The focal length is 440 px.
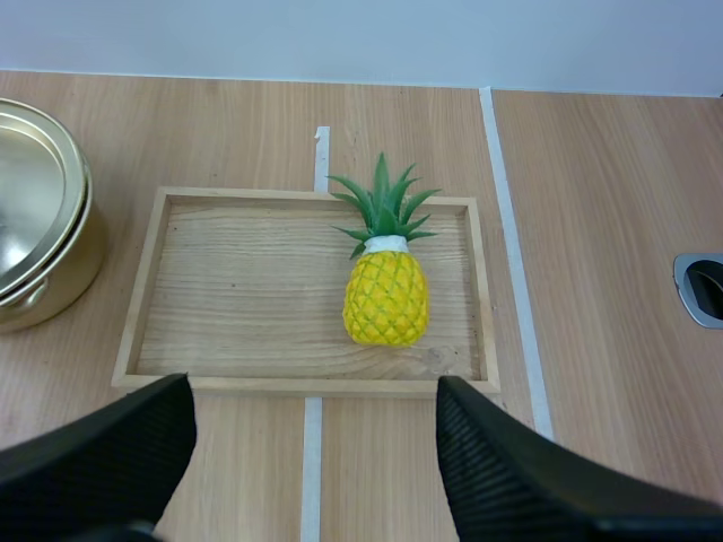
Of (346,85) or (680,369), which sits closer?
(680,369)

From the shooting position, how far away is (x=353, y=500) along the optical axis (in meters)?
0.289

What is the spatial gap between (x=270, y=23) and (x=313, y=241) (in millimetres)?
199

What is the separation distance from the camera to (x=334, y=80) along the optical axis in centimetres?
44.2

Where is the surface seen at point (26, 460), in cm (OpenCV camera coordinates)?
(-5.2, 2.9, 6.7)

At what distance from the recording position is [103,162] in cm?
39.1

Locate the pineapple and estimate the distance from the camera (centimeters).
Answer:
(386,296), 28.0 centimeters

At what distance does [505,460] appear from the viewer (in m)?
0.073

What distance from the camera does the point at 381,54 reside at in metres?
0.414

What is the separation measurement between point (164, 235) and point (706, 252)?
461 mm

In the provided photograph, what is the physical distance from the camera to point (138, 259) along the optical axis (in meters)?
0.353

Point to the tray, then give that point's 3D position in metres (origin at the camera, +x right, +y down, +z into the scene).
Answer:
(250,294), at (-0.088, 0.015, 0.337)

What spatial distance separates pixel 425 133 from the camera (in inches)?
16.60

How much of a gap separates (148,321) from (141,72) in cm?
26.5

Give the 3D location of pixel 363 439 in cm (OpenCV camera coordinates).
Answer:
(-0.1, 11.5, 30.5)

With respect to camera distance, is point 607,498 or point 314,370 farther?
point 314,370

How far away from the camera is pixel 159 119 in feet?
1.358

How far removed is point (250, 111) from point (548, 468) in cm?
42.5

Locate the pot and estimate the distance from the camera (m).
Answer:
(45, 226), 0.283 m

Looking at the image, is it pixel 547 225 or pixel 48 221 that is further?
pixel 547 225
